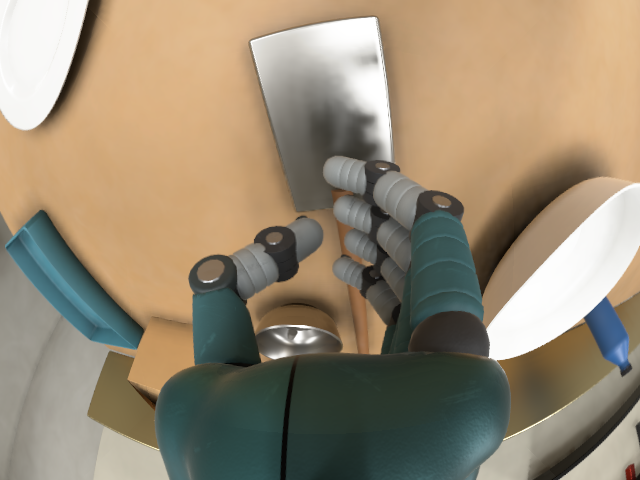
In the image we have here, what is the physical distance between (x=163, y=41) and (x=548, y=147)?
0.373 metres

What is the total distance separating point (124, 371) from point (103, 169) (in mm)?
663

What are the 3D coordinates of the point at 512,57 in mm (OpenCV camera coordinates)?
(163, -155, 122)

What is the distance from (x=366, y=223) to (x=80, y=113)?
294mm

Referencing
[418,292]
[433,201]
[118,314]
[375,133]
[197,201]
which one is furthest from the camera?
[118,314]

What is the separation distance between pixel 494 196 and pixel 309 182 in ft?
0.634

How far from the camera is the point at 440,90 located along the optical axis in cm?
15.3

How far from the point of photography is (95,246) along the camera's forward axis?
25.6 centimetres

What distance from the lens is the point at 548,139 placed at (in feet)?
0.538

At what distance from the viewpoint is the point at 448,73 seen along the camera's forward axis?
143 mm

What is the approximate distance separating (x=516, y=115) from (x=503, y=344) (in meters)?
0.351

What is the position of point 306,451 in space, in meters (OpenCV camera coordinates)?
(-0.002, 0.026, 0.022)

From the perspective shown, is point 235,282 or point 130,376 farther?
point 130,376

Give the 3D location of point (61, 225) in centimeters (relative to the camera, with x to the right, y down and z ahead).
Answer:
(-39.7, -2.2, 22.9)

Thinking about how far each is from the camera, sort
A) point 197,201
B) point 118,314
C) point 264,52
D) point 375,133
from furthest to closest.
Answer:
point 118,314 > point 197,201 > point 375,133 > point 264,52

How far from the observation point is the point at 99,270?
0.950 ft

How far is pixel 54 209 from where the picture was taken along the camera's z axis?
210 millimetres

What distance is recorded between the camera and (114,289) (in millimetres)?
319

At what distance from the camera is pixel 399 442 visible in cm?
2.3

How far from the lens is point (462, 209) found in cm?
7.5

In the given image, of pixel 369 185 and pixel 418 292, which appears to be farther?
pixel 369 185

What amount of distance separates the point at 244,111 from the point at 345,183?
4.60 inches
